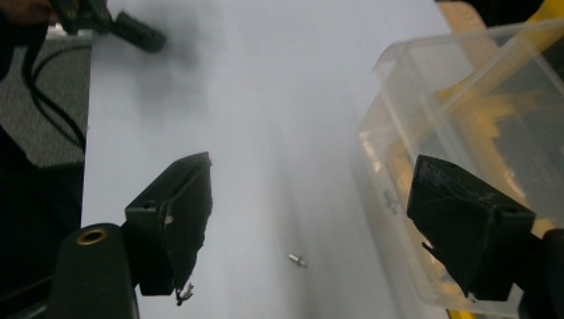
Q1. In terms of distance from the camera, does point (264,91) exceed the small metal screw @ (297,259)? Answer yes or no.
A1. Yes

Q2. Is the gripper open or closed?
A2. It's open

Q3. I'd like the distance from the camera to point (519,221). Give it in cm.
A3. Approx. 6.5 cm

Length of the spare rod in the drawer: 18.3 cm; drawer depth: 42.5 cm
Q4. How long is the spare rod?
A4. 18.3 cm

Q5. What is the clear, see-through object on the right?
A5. A plastic container

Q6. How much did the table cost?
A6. The photo can't show what the table cost.

